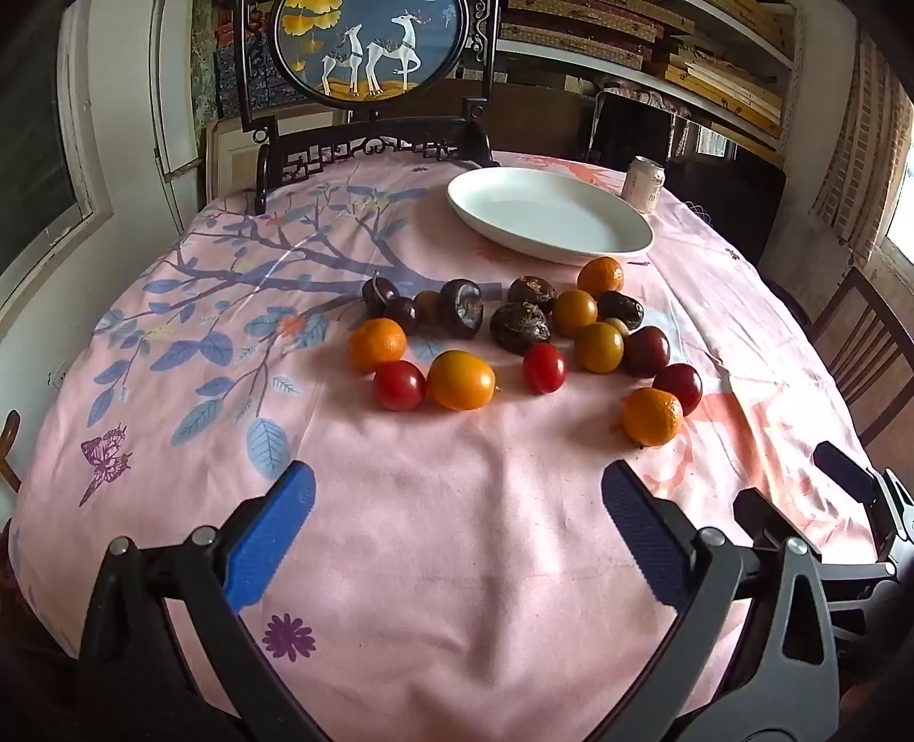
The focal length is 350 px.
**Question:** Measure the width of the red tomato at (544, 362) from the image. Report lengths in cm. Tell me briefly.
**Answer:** Somewhere near 2.7 cm.

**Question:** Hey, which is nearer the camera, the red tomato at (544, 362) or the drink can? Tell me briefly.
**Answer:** The red tomato, it seems.

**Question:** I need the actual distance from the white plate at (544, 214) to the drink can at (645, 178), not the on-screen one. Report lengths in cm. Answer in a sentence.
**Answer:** That's roughly 22.3 cm.

